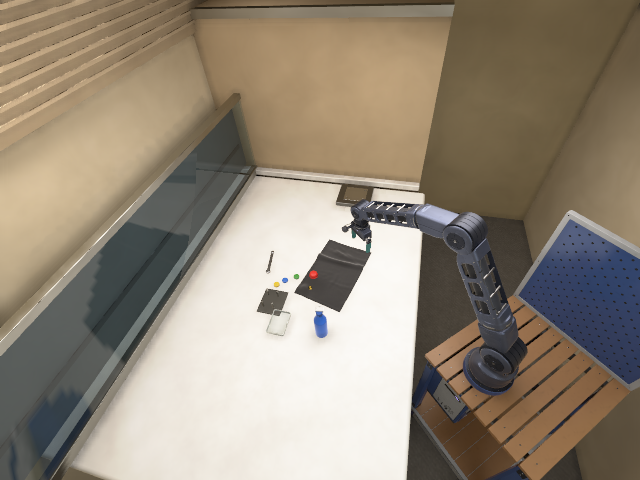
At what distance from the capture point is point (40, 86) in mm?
1241

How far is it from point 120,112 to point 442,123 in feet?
7.582

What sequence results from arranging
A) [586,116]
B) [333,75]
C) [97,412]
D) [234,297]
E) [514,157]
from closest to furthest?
1. [97,412]
2. [234,297]
3. [333,75]
4. [586,116]
5. [514,157]

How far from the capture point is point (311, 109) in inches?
88.40

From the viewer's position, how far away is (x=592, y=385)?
1368mm

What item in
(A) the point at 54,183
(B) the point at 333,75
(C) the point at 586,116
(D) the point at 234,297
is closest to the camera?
(A) the point at 54,183

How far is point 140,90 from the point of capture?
174.2 centimetres

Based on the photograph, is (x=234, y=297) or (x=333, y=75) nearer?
(x=234, y=297)

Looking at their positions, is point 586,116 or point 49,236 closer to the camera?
point 49,236

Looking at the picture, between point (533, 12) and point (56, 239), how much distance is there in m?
2.952

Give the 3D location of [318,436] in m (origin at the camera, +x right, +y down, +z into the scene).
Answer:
(-0.006, 0.841, 1.395)

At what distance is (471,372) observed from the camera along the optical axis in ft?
4.586

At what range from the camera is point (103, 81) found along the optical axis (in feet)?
4.893

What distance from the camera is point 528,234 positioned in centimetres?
302.1

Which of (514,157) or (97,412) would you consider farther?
(514,157)

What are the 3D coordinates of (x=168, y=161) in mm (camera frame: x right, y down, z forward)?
(-810, -420, 1741)

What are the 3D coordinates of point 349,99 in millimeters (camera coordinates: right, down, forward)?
(193, -918, 2128)

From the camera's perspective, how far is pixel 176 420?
1475 millimetres

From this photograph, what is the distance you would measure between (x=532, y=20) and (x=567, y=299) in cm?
181.8

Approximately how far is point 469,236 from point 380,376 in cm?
85.3

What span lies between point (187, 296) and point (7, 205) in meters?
0.936

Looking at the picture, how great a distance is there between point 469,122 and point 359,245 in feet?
4.838

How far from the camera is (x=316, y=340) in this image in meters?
1.694
